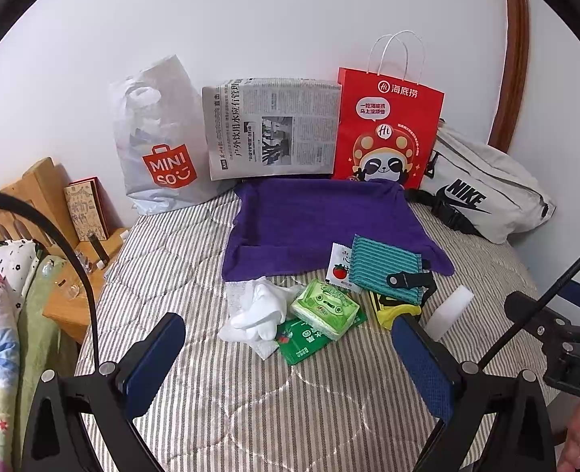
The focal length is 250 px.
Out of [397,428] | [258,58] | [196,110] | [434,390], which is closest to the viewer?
[434,390]

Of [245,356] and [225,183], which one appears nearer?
[245,356]

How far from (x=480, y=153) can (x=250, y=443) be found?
2.221 feet

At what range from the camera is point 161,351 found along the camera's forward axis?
0.08m

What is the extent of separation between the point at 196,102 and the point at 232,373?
423 mm

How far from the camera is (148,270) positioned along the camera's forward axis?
14.50 inches

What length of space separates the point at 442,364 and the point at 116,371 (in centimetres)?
11.1

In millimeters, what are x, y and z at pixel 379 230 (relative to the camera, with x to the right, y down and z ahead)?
(171, -10, 450)

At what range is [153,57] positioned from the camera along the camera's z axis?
1.271 feet

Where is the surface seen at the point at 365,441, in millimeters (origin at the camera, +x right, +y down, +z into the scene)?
(84, 227, 195)

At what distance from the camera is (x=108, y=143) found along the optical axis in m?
0.53

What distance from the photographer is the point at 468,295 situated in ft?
0.92

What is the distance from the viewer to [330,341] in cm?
29.2

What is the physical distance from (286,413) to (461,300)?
27.0 cm

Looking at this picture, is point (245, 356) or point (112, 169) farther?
point (112, 169)

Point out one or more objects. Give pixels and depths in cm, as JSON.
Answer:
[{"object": "green tissue pack", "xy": [325, 307], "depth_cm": 29.5}, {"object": "newspaper", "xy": [273, 126], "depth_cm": 45.6}, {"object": "purple towel", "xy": [317, 222], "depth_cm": 46.0}, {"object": "white Miniso bag", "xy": [161, 145], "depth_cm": 35.8}, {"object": "grey Nike waist bag", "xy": [482, 195], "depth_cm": 42.3}, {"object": "red paper bag", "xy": [385, 129], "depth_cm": 46.1}]

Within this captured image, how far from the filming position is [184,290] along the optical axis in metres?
0.34

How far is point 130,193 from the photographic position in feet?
1.49
